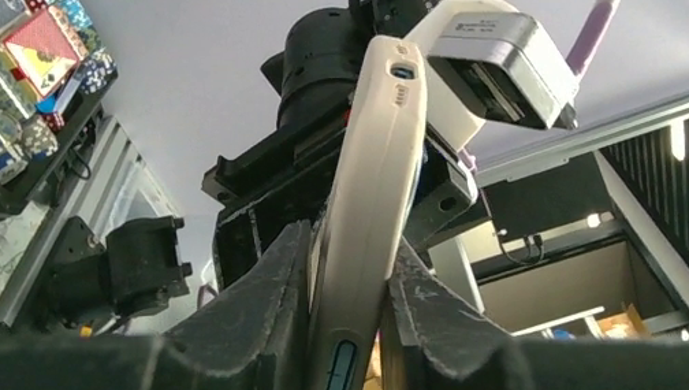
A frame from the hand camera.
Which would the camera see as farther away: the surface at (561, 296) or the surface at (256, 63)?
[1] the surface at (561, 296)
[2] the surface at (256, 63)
1
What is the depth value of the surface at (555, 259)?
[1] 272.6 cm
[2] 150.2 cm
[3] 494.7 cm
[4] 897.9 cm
3
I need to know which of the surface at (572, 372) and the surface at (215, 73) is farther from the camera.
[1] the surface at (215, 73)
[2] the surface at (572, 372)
1
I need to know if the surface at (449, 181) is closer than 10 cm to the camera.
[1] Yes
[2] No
2
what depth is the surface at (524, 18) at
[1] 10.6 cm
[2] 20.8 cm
2
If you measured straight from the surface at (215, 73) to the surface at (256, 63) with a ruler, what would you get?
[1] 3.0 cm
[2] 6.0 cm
2
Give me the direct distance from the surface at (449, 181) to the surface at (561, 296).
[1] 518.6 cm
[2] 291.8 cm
1
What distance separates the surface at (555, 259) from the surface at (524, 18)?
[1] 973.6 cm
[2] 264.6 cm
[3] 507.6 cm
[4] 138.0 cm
3
